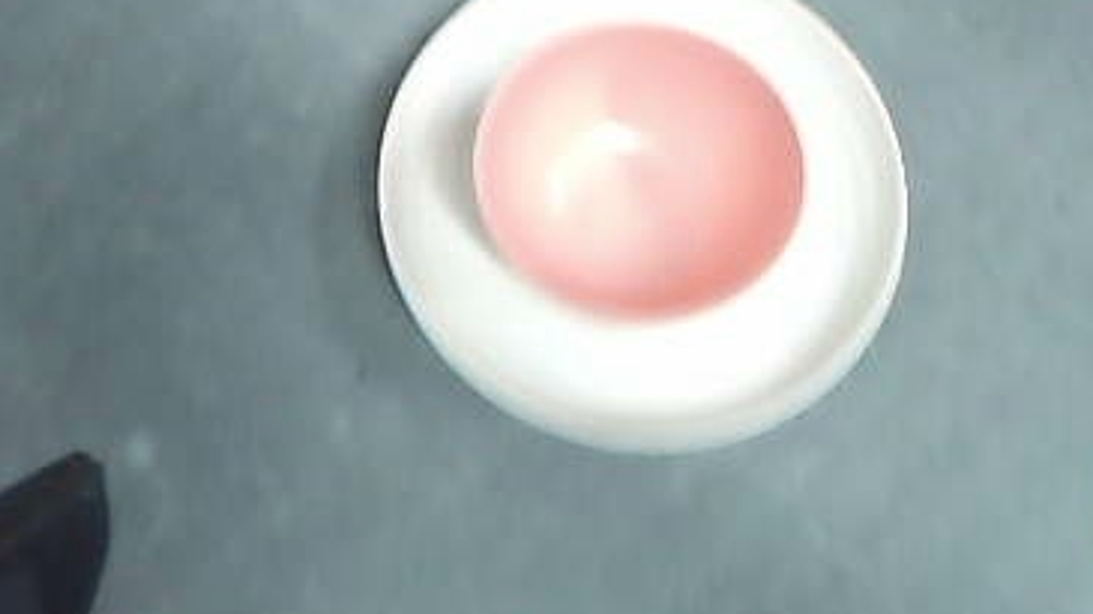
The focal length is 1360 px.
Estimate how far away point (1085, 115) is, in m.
0.566
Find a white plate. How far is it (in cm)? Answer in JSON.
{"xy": [708, 378], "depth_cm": 50.2}
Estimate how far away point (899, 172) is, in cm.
52.8
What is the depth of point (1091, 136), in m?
0.563
